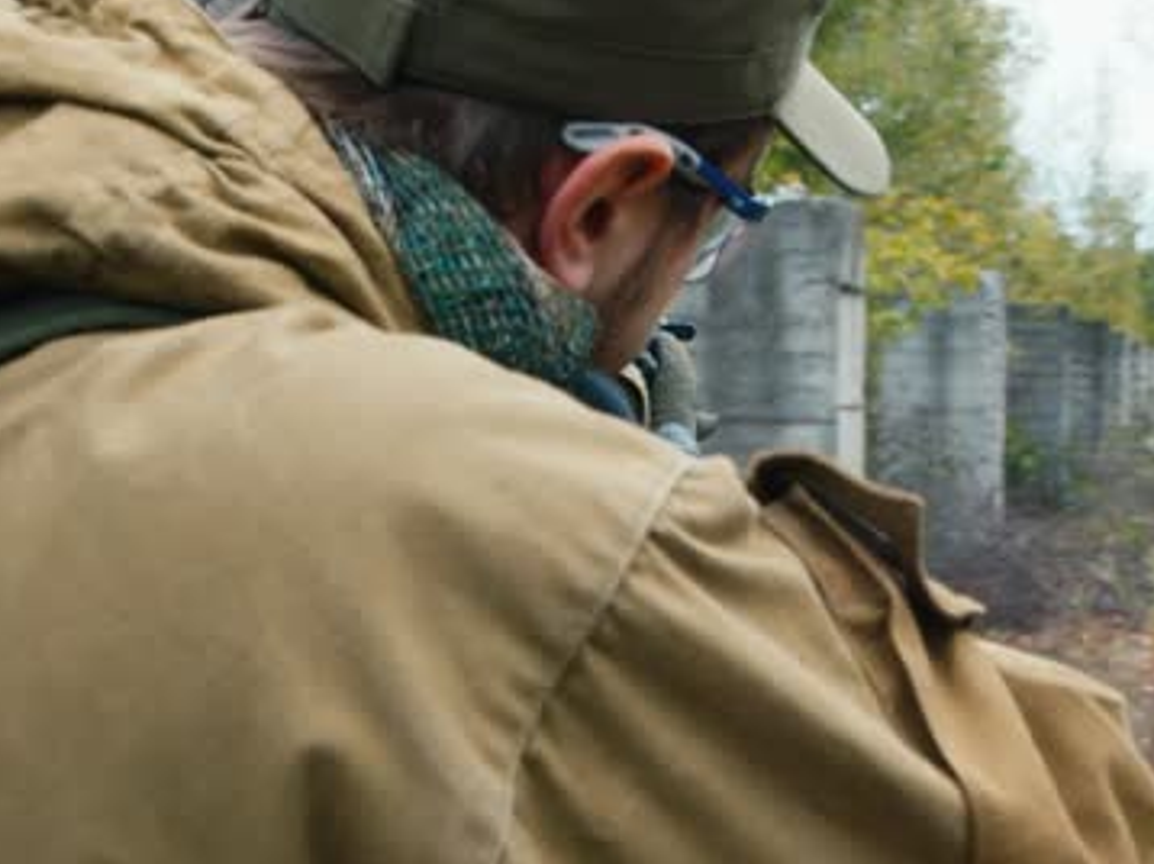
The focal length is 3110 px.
Of the jacket hood and the clear-framed sunglasses, nearest the camera position is the jacket hood.
